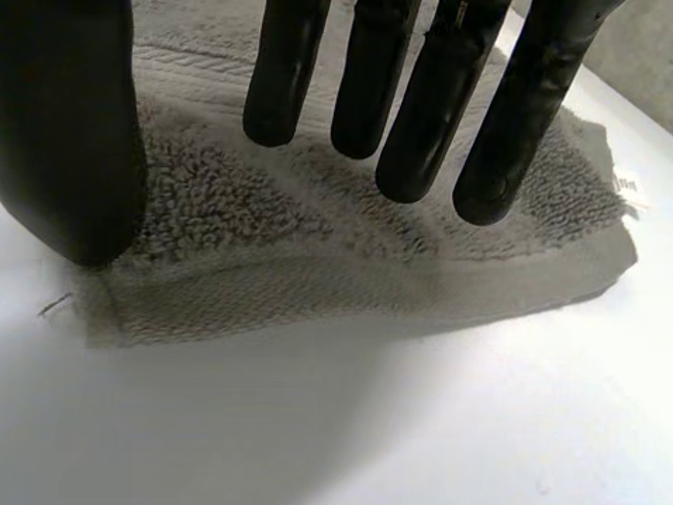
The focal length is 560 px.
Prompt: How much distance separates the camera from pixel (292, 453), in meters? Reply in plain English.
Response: The camera is separated from pixel (292, 453) by 0.111 meters.

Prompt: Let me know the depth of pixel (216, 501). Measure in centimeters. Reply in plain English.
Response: Measured from the camera, pixel (216, 501) is 9.9 centimeters away.

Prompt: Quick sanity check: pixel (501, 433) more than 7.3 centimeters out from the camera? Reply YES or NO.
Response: YES

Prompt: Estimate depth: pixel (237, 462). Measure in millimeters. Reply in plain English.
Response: The camera sees pixel (237, 462) at a depth of 105 millimeters.

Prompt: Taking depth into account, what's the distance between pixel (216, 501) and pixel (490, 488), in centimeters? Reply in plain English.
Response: Pixel (216, 501) and pixel (490, 488) sit about 6.3 centimeters from each other.

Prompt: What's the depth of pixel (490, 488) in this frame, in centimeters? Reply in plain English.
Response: Along the camera's viewing axis, pixel (490, 488) is 12.7 centimeters out.

